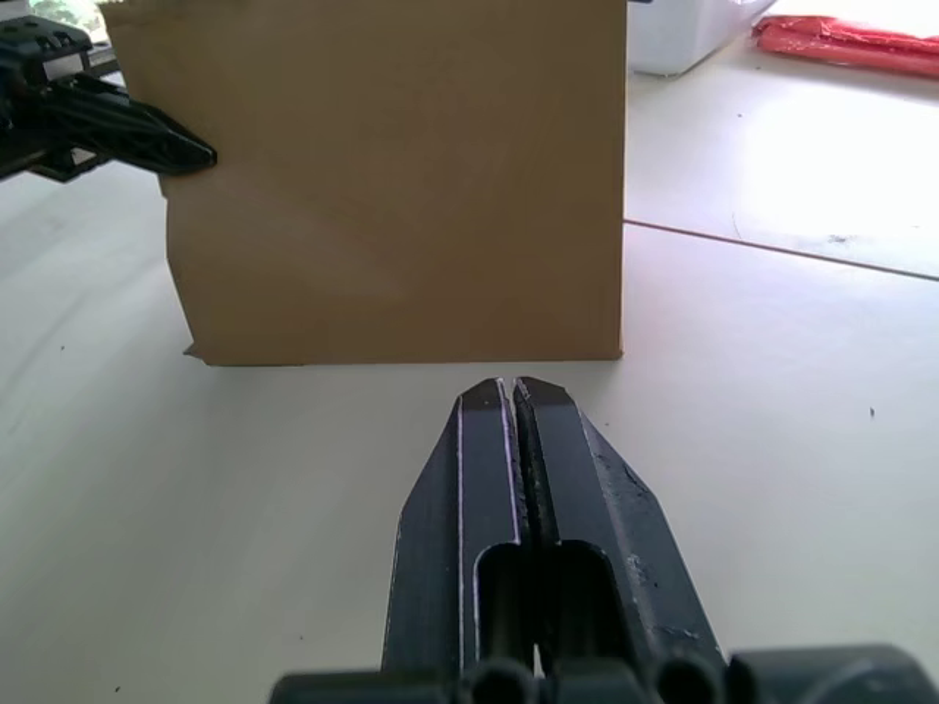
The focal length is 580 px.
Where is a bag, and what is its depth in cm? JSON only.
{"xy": [405, 165], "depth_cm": 22.0}
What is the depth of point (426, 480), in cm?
7.1
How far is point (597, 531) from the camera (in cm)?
6.2
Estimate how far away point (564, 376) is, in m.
0.252
